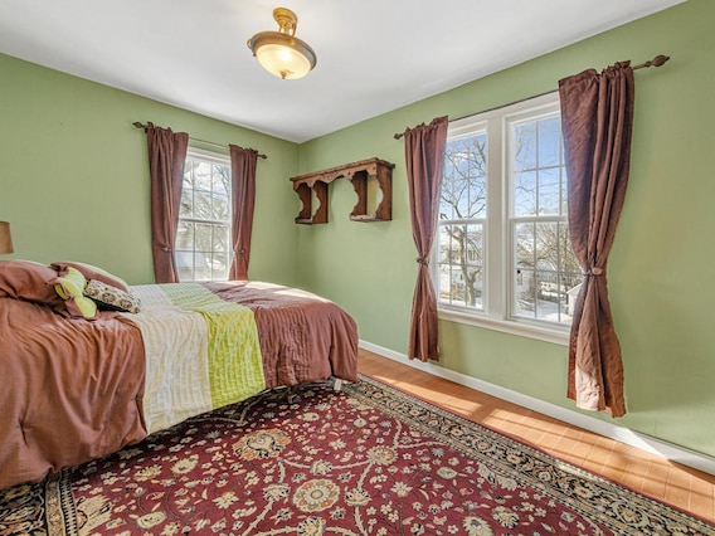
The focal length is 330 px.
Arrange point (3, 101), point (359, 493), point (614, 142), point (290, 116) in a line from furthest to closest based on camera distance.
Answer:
point (290, 116) → point (3, 101) → point (614, 142) → point (359, 493)

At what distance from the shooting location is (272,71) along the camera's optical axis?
2.17m

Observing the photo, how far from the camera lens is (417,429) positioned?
6.96 ft

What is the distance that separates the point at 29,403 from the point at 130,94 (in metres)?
2.96

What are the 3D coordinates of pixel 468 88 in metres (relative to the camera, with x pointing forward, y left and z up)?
(2.85, -0.97, 1.55)

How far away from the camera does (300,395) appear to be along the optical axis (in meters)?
2.58

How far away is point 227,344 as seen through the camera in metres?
2.06

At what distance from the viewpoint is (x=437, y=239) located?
10.4 feet

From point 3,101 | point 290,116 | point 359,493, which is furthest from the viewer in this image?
point 290,116

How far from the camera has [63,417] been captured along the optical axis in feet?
5.03

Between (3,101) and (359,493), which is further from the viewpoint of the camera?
(3,101)

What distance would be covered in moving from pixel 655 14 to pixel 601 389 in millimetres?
2283

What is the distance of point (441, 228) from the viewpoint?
3.16 metres

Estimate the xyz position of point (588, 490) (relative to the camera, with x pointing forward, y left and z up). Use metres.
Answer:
(1.59, -1.14, -1.09)

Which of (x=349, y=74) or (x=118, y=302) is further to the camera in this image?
(x=349, y=74)

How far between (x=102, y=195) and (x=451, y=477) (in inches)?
142

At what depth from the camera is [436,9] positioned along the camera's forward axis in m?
2.03

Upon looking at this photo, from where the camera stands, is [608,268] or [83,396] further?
[608,268]

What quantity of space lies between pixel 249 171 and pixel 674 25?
3.81 meters

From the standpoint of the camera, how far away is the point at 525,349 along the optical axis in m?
2.51

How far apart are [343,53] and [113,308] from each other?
7.69 ft

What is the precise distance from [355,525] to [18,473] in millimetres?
1410

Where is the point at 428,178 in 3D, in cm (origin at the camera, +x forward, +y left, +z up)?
(302, -66, 82)
